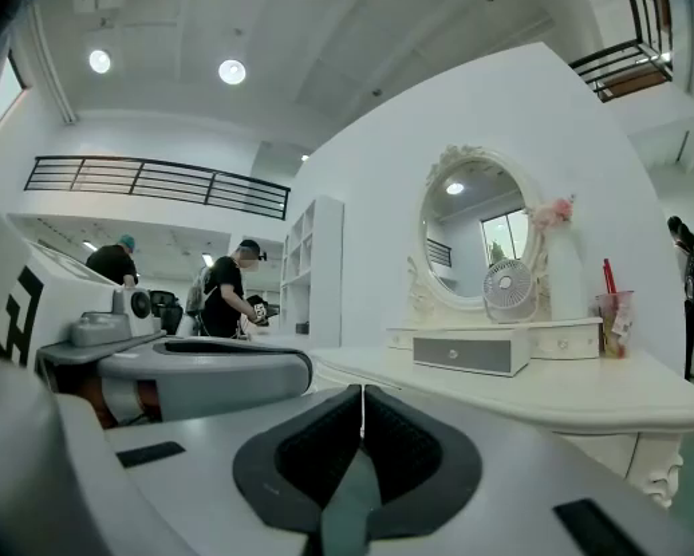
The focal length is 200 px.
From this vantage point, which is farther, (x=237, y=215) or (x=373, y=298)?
(x=237, y=215)

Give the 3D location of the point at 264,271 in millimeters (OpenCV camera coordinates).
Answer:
(-1977, -168, 4703)

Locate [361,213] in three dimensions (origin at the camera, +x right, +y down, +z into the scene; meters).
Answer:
(0.096, -0.456, 1.393)

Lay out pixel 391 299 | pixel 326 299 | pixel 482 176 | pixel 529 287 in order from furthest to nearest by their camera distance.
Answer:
pixel 326 299, pixel 391 299, pixel 482 176, pixel 529 287

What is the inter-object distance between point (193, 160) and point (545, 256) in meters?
5.031

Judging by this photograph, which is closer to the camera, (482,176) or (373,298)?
(482,176)

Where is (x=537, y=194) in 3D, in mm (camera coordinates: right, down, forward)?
(583, -267, 450)

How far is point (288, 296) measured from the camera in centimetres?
198.3

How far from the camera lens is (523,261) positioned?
0.474 meters

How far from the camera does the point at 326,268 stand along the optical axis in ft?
4.974

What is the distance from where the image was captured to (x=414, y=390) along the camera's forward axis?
33.5cm

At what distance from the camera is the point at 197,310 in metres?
1.464

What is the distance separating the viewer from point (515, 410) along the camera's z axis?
17.0cm

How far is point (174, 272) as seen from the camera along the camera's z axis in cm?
438.2

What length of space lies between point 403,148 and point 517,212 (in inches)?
30.93

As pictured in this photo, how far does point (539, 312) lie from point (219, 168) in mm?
4829

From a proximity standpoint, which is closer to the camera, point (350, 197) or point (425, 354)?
point (425, 354)

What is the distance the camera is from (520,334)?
302 millimetres

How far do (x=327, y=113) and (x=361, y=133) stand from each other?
133.41 inches

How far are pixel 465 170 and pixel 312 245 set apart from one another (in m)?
1.106

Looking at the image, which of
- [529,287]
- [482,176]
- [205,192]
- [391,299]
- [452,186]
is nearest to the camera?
[529,287]

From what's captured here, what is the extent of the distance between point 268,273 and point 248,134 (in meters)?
3.270

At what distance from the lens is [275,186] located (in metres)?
3.936
